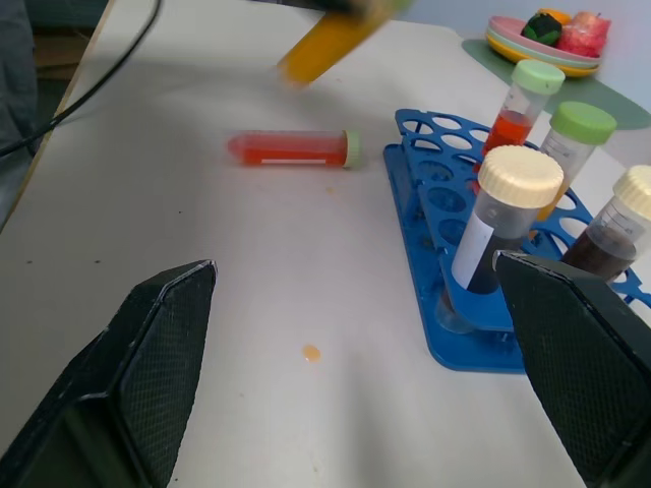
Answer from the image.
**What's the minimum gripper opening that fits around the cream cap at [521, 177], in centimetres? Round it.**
3 centimetres

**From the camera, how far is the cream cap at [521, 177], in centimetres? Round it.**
17 centimetres or so.

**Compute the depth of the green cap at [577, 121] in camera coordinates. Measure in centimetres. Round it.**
Estimated at 23 centimetres.

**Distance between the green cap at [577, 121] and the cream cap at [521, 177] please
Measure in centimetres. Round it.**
Estimated: 10 centimetres.

